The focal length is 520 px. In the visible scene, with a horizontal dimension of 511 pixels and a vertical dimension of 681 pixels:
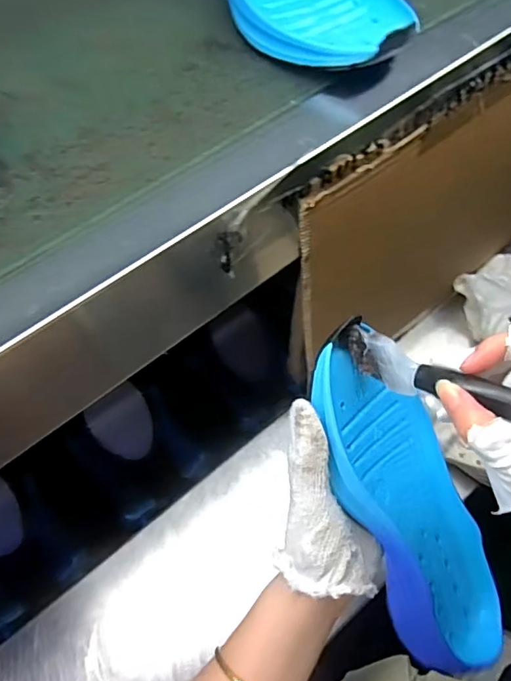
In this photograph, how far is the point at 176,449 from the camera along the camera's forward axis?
74.0 centimetres

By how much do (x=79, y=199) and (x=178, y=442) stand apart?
47.9 cm

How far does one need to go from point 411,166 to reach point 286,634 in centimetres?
48.0

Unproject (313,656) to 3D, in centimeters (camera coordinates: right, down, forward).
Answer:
(3.8, 19.7, 31.1)

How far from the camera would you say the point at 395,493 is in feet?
1.111

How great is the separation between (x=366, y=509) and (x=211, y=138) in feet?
0.824

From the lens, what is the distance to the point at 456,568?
35.8 centimetres

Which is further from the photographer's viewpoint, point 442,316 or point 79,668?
point 442,316

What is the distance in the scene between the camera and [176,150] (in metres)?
0.332

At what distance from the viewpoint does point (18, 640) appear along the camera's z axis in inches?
23.12

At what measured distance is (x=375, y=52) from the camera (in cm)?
32.1

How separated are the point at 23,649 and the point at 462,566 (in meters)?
0.484

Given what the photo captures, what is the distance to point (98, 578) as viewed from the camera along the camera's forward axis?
1.982ft

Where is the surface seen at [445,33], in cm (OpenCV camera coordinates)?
(13.8, -21.8, 36.5)

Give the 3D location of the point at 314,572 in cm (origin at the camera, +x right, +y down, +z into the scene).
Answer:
(3.8, 14.1, 30.5)

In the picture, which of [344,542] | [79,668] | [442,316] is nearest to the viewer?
[344,542]

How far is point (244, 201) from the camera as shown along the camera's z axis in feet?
1.008

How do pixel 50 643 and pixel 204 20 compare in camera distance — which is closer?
pixel 204 20

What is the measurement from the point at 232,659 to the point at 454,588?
0.537 feet

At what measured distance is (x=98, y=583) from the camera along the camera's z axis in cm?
60.3

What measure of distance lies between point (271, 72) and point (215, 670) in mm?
388

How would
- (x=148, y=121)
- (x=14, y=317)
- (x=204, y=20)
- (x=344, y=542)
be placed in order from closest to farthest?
(x=14, y=317) < (x=344, y=542) < (x=148, y=121) < (x=204, y=20)
